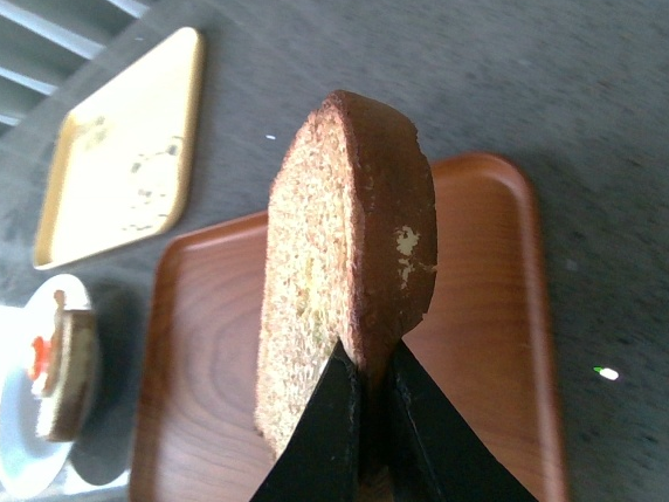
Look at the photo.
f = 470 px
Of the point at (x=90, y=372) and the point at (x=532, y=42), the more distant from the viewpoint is the point at (x=90, y=372).
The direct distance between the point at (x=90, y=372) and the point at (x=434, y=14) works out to 0.36 m.
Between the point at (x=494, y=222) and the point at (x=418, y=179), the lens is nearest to the point at (x=418, y=179).
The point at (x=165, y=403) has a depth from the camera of 0.36 m.
